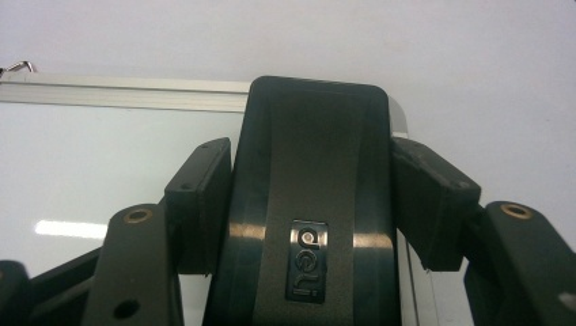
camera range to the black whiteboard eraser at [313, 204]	7.8 cm
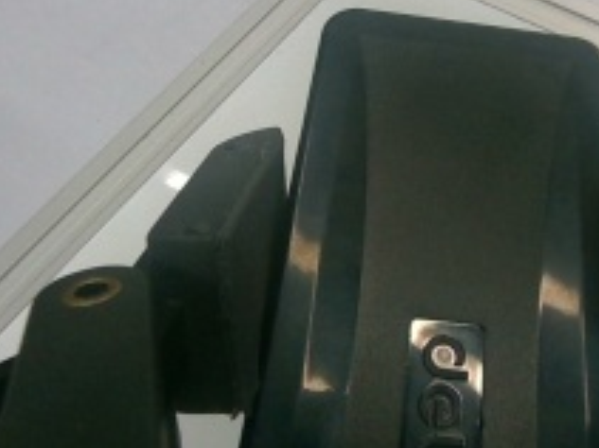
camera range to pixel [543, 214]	8.1 cm
